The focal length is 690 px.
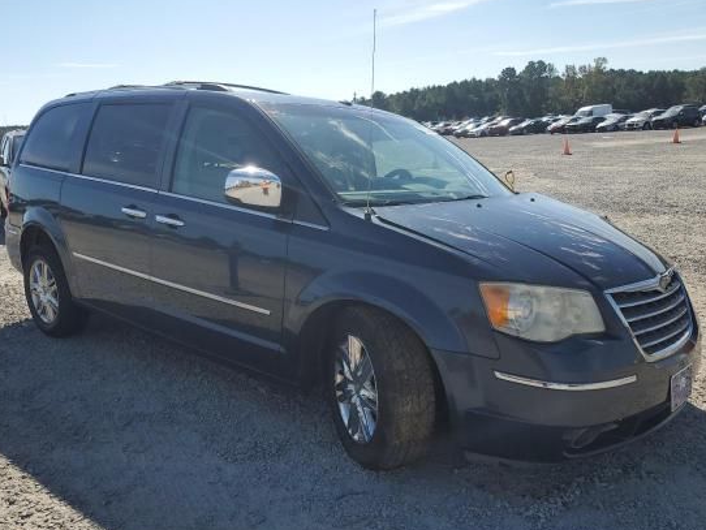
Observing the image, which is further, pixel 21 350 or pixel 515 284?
pixel 21 350

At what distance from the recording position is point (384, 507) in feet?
10.1

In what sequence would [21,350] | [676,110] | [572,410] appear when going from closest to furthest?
1. [572,410]
2. [21,350]
3. [676,110]

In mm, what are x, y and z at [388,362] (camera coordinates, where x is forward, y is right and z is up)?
(3096, 162, -442)

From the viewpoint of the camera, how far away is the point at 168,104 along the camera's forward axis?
440 centimetres

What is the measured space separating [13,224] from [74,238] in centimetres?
114

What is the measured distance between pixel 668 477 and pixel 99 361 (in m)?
3.77

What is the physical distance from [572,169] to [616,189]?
5588 millimetres

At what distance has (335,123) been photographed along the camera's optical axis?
4.20m

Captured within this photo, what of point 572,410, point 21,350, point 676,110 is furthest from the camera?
point 676,110

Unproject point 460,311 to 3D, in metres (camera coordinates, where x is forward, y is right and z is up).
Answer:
(2.94, 0.46, -0.20)

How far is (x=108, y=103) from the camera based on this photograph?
4997 millimetres

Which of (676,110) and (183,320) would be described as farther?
(676,110)

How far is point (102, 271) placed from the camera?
4.78m

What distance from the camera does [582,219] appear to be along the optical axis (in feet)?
12.6

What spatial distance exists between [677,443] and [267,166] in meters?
2.62

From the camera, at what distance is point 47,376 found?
4687mm

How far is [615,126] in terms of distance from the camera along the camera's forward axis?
55.6m

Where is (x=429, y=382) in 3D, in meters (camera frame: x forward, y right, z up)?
(3.09, 0.34, -0.53)

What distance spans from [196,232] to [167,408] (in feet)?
3.63

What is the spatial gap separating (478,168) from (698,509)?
251 cm

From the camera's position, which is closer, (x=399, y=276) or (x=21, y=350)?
(x=399, y=276)

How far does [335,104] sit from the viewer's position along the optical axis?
4.59m
